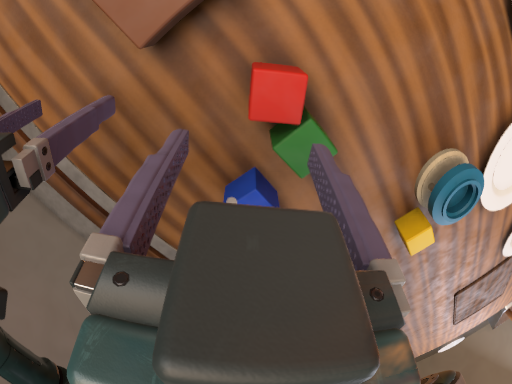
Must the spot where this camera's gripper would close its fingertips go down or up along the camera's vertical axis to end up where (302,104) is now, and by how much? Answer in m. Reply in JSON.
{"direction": "up", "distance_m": 0.050}

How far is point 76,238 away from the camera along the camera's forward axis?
1687mm

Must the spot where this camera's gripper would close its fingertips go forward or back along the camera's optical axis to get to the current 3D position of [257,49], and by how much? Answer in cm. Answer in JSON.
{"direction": "forward", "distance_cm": 6.7}

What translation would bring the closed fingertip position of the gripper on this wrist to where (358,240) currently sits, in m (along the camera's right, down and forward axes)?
(0.044, 0.049, -0.073)

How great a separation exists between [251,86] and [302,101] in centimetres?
4.8

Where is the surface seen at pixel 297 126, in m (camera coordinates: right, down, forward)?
(0.040, -0.063, 0.238)

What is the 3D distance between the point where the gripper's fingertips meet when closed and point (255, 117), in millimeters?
73

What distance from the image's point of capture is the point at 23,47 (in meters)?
0.195

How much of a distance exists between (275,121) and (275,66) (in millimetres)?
55

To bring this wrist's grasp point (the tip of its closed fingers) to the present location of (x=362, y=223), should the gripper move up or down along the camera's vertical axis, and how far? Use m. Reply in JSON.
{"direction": "down", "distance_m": 0.043}

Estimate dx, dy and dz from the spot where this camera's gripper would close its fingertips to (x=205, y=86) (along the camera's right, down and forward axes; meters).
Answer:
(-0.050, -0.084, 0.089)

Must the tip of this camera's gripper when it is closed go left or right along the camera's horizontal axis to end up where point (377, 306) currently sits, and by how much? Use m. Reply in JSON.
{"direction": "right", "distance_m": 0.036}

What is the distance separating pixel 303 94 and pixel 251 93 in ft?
0.153

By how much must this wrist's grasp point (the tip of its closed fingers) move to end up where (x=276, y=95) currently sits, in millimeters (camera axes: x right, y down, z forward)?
(22, -56, 50)

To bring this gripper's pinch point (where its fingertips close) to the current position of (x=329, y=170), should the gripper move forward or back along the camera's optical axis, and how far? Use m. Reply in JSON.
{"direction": "back", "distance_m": 0.030}

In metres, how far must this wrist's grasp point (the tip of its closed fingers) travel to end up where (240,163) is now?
0.148

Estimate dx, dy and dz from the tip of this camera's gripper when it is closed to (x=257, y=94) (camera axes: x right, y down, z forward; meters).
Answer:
(0.005, -0.056, 0.049)

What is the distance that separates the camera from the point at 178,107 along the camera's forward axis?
268 mm

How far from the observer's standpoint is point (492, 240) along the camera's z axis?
445 millimetres

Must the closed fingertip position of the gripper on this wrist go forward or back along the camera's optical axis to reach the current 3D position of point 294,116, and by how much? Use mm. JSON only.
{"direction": "forward", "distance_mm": 62}
